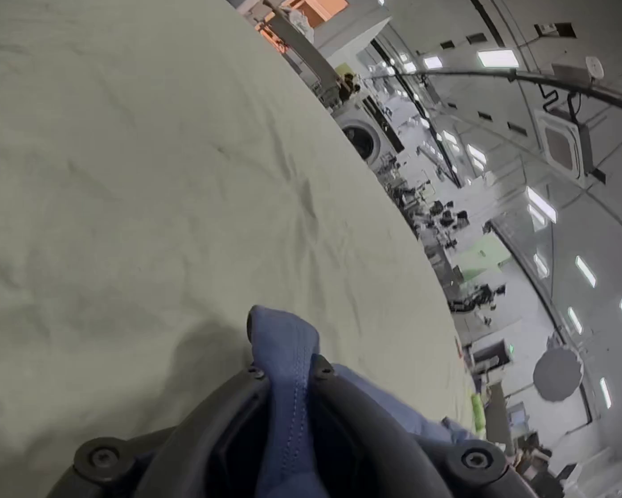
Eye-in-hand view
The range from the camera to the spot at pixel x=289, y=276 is 0.175 m.
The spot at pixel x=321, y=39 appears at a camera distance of 5.006 m.
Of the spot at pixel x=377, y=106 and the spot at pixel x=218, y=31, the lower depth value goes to the spot at pixel x=218, y=31.
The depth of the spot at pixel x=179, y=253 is 0.109 m.
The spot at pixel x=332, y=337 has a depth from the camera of 0.186 m.
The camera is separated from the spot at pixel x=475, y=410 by 0.727 m.
